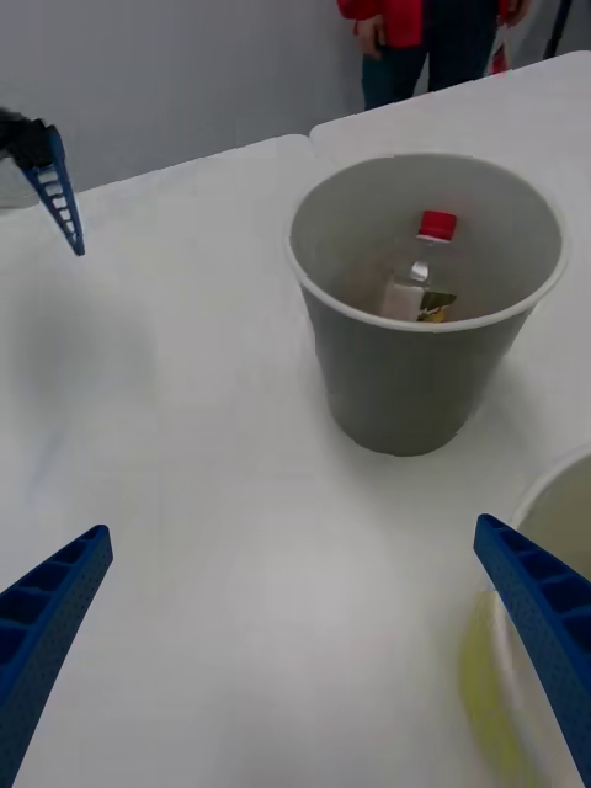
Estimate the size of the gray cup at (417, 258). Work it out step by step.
Actual size: about 24.1 cm
Opposite edges: (329, 396), (480, 161)
Size in the image = sqrt((480 - 329)^2 + (396 - 161)^2) = 279 px
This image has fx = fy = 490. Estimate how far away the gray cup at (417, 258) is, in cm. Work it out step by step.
Distance from the camera = focal length * actual size / size in the image = 490 * 24.1 / 279 = 42.3 cm
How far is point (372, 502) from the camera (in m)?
0.479
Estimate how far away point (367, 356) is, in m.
0.355
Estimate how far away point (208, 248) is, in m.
0.718
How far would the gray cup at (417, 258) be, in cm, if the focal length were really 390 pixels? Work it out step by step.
Distance from the camera = focal length * actual size / size in the image = 390 * 24.1 / 279 = 33.7 cm
